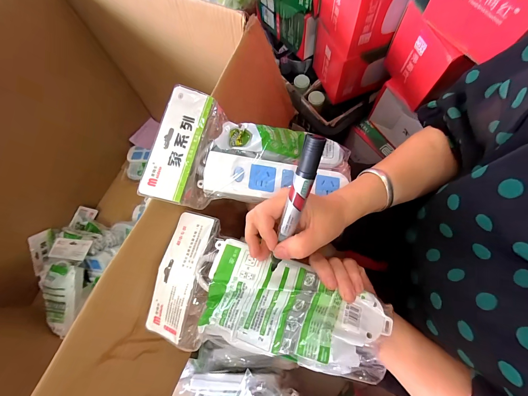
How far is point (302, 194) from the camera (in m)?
0.240
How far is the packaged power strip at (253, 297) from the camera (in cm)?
28.8
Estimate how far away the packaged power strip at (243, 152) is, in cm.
33.8
